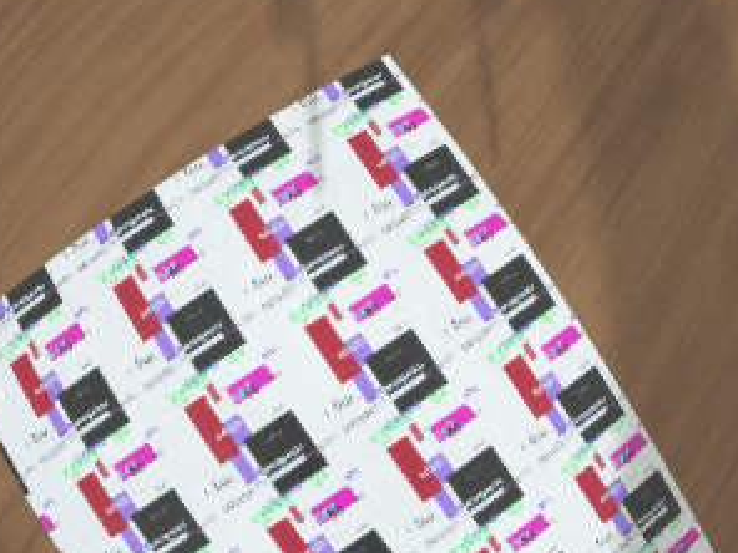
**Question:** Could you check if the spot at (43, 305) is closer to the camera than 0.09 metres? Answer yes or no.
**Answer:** no

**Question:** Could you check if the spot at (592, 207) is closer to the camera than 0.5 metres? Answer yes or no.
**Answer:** yes

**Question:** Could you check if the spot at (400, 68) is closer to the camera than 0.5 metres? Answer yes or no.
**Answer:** yes

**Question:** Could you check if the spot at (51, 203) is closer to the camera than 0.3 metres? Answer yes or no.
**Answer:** yes

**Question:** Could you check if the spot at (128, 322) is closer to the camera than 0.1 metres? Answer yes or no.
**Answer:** no

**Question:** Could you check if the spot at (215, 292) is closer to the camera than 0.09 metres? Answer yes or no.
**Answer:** no

